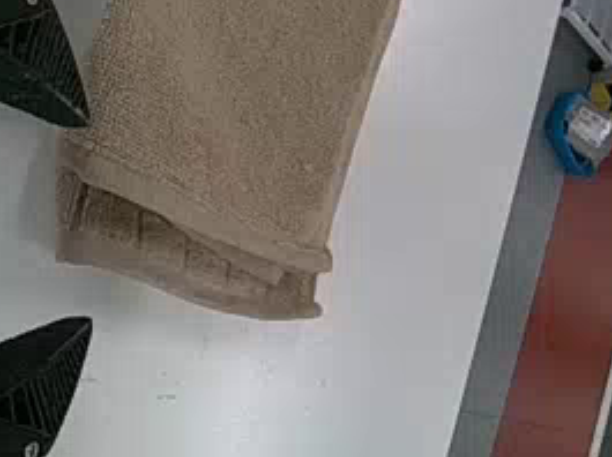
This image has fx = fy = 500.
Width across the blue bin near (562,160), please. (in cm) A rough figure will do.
29 centimetres.

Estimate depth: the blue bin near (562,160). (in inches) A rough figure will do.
77 inches.

